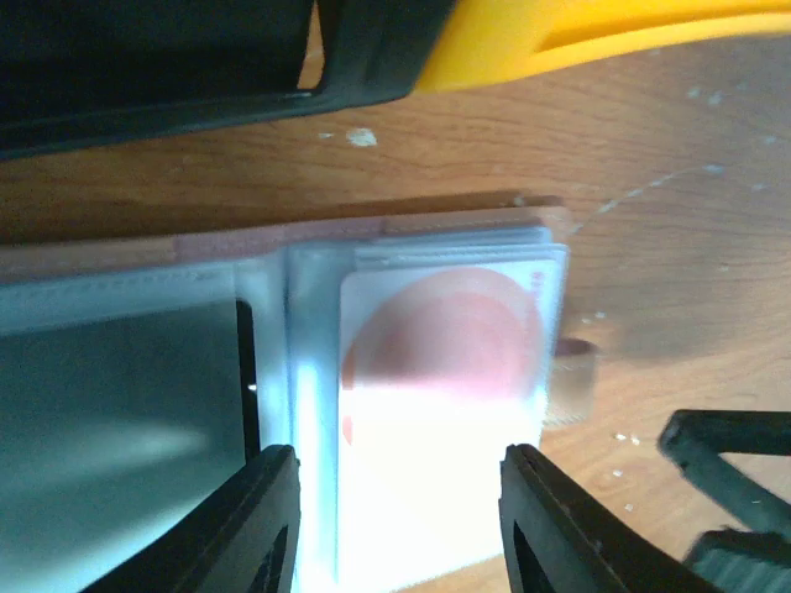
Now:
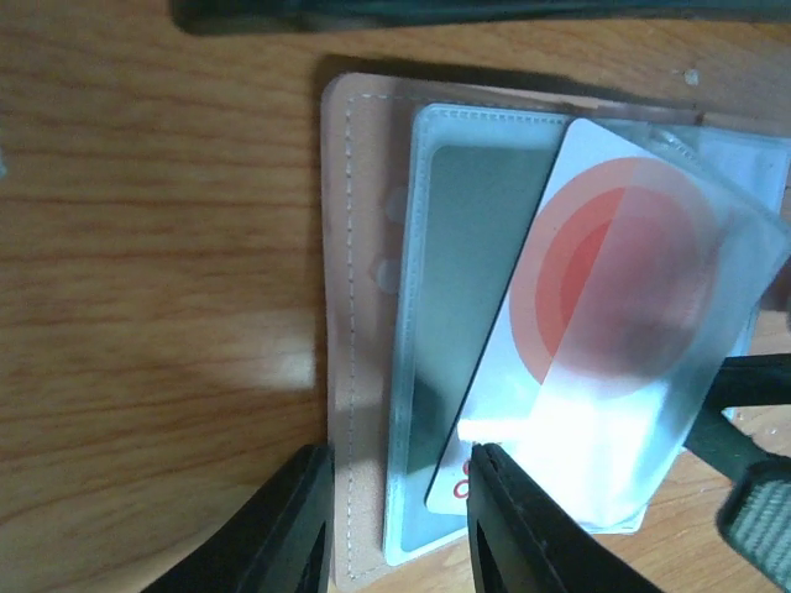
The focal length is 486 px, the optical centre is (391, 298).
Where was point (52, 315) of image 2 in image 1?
out of view
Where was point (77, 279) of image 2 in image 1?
out of view
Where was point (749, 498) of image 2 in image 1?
moved
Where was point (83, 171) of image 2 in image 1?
out of view
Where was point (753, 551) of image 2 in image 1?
moved
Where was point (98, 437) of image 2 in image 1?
out of view
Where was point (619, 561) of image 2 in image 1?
on the gripper
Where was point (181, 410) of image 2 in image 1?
out of view
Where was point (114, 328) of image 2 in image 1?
out of view
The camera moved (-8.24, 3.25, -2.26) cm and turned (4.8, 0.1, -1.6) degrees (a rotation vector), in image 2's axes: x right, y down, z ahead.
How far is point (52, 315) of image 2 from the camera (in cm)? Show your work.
Same point in image 1: out of view, so can't triangulate
Estimated depth ≈ 6.7 cm
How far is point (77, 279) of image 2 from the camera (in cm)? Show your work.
Same point in image 1: out of view, so can't triangulate
Estimated depth ≈ 6.8 cm
